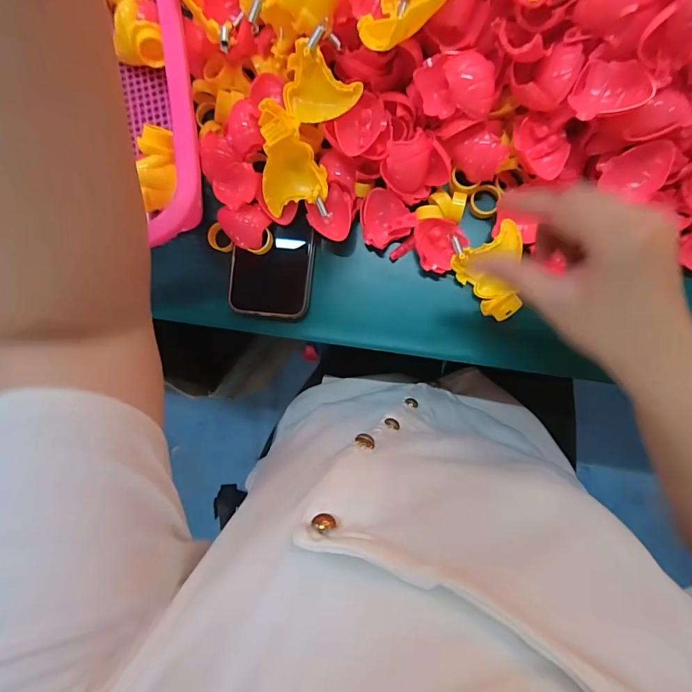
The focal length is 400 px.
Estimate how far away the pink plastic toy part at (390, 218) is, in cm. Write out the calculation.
Edges: (381, 187), (381, 250)
Real size ≈ 5.3 cm
Size in pixels = 250 - 187 = 63 px
Distance from the camera = focal length · real size / size in pixels = 400 · 5.3 / 63 = 33.7 cm
